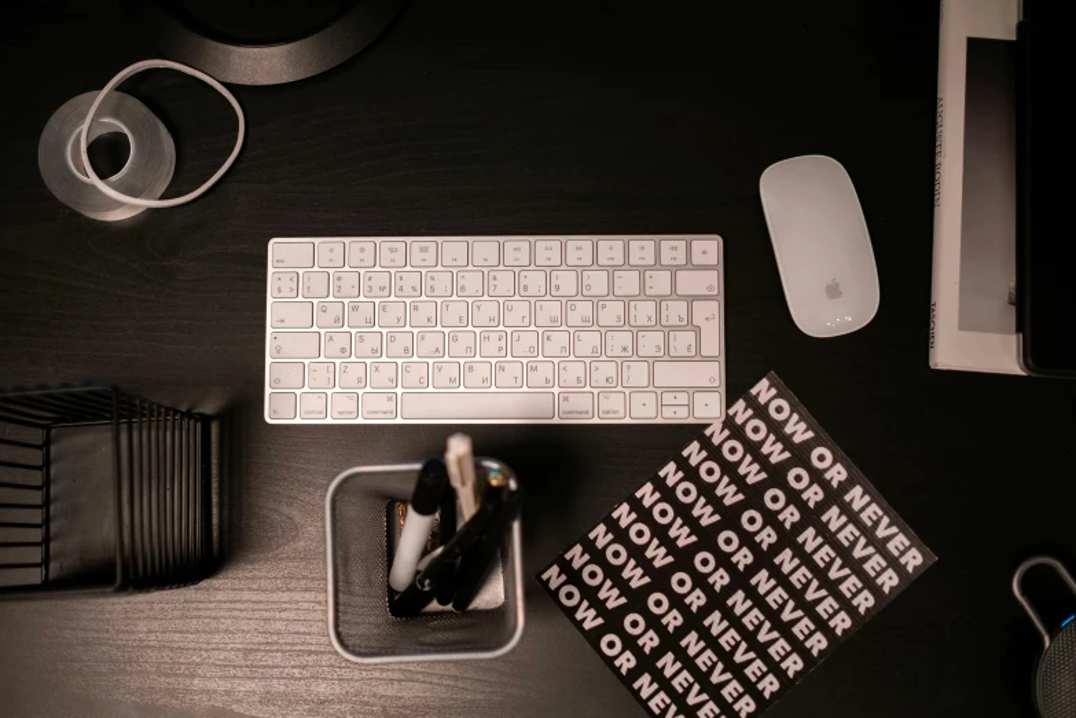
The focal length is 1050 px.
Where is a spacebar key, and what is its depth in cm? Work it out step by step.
Pixel: (477, 405)
Endpoints: (401, 405), (553, 405)
Apparent span = 553 - 401 = 152 px
Physical span: about 9.1 cm
Depth = focal length * physical span / apparent span = 1050 * 9.1 / 152 = 62.9 cm
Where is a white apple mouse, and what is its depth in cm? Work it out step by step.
Pixel: (821, 245)
Endpoints: (796, 157), (844, 333)
Apparent span = sqrt((844 - 796)^2 + (333 - 157)^2) = 182 px
Physical span: about 11.1 cm
Depth = focal length * physical span / apparent span = 1050 * 11.1 / 182 = 64.0 cm
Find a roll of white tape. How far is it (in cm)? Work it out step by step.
Pixel: (125, 180)
Endpoints: (37, 151), (175, 158)
Apparent span = sqrt((175 - 37)^2 + (158 - 151)^2) = 138 px
Physical span: about 8.5 cm
Depth = focal length * physical span / apparent span = 1050 * 8.5 / 138 = 64.7 cm
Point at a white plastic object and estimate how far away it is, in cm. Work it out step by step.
Pixel: (135, 149)
Endpoints: (84, 168), (235, 99)
Apparent span = sqrt((235 - 84)^2 + (168 - 99)^2) = 166 px
Physical span: about 10.2 cm
Depth = focal length * physical span / apparent span = 1050 * 10.2 / 166 = 64.5 cm
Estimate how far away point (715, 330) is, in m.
0.638
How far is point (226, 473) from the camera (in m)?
0.638
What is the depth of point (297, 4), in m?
0.665
